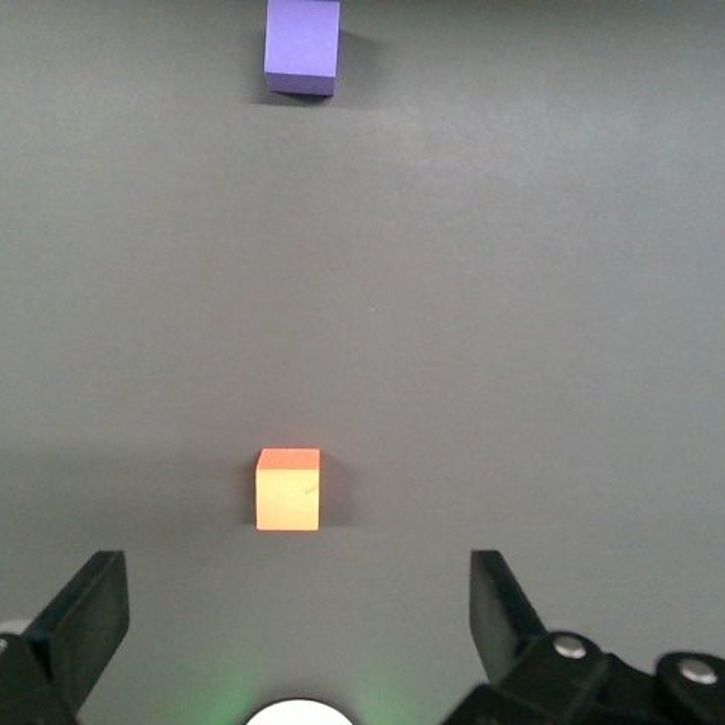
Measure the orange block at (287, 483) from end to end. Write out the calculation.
Physical size ≈ 8.1 cm
Opposite edges: (287, 449), (287, 530)
Size in the image = 530 - 449 = 81 px
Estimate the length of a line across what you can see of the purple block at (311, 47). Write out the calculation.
Physical size ≈ 6.2 cm
Opposite edges: (264, 46), (338, 49)
Size in the image = √((338 - 264)² + (49 - 46)²) = 74 px
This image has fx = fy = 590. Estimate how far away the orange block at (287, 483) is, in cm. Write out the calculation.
Depth = focal length × physical size / size in the image = 590 × 8.1 / 81 = 59.0 cm
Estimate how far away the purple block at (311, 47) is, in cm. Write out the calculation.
Depth = focal length × physical size / size in the image = 590 × 6.2 / 74 = 49.4 cm
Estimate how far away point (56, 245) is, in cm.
57.5
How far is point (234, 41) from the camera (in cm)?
54.2
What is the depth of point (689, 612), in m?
0.649
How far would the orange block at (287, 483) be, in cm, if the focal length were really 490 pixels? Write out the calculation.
Depth = focal length × physical size / size in the image = 490 × 8.1 / 81 = 49.0 cm
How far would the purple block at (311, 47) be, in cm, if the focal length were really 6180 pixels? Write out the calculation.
Depth = focal length × physical size / size in the image = 6180 × 6.2 / 74 = 517.8 cm
